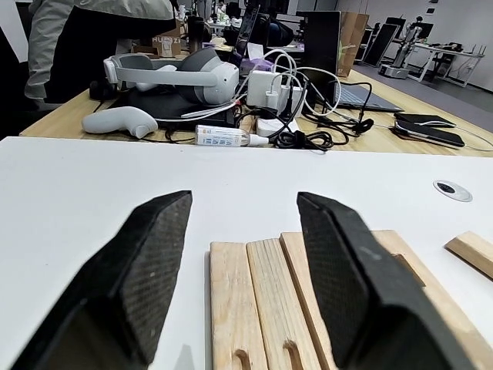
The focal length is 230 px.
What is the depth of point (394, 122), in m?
0.682
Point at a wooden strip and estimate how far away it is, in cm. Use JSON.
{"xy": [239, 350], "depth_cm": 16.1}
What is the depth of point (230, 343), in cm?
16.3
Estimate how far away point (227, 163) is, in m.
0.391
